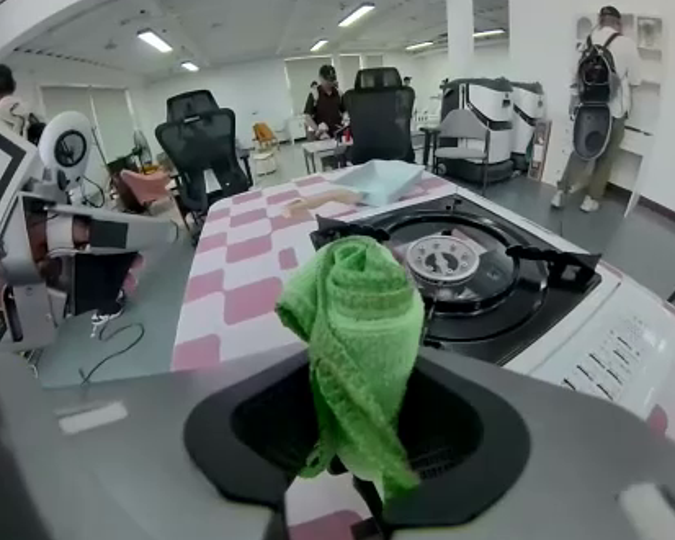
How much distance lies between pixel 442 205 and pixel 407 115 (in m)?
1.587

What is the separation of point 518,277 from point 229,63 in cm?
651.5

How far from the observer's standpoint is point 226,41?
338.2cm

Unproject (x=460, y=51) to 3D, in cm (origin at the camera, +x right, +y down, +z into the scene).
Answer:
(135.8, -243.3, 188.8)

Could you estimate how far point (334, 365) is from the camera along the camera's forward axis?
8.0 cm

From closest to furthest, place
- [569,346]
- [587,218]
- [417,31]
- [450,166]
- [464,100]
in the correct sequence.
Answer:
[569,346], [587,218], [464,100], [450,166], [417,31]

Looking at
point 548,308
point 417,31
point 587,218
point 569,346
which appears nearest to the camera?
point 569,346

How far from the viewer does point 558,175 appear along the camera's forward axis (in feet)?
5.981

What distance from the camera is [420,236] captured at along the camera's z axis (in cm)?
24.8

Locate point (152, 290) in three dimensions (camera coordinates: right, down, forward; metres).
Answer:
(-1.565, 0.222, 1.887)

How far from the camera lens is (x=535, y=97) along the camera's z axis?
176.3 cm

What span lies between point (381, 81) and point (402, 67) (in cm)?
443.7

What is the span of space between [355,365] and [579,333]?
0.165 meters

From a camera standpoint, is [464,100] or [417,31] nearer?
[464,100]

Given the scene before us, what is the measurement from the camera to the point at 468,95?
1733 mm

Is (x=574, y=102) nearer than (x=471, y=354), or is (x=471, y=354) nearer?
(x=471, y=354)

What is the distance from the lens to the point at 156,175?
3.438 metres

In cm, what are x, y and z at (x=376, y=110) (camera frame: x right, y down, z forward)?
(26.0, -111.3, 147.8)

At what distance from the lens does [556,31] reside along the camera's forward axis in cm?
123.2

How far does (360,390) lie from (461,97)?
2.652 metres

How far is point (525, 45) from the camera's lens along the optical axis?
165.2cm

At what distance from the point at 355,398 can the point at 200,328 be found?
28.9 cm
